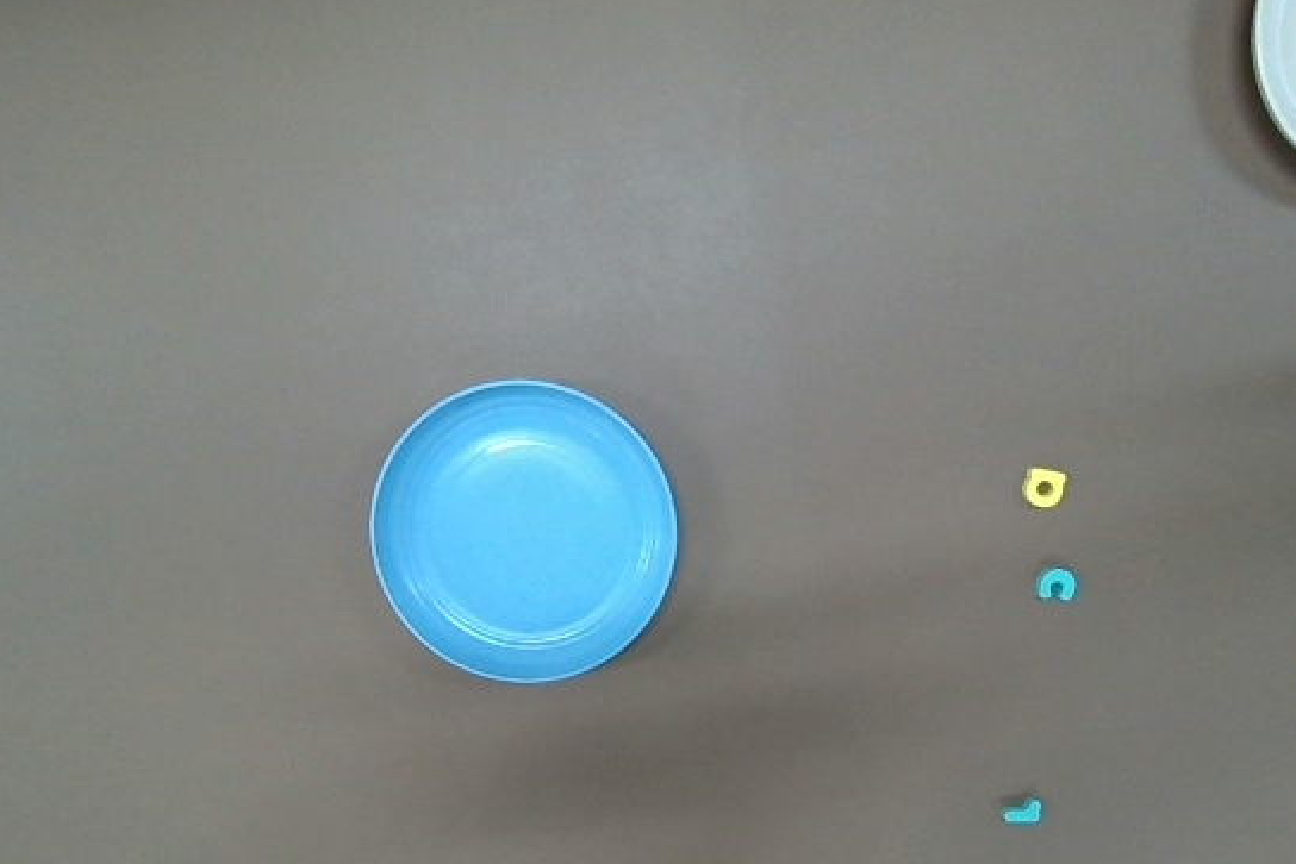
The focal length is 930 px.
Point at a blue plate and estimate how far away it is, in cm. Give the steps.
Position in the image: (525, 531)
Edges: (370, 531), (677, 531)
Size in the image = 677 - 370 = 307 px
True size ≈ 19.9 cm
Distance from the camera = focal length × true size / size in the image = 930 × 19.9 / 307 = 60.3 cm
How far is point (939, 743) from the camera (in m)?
0.649
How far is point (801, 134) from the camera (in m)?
0.573
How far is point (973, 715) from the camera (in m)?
0.645
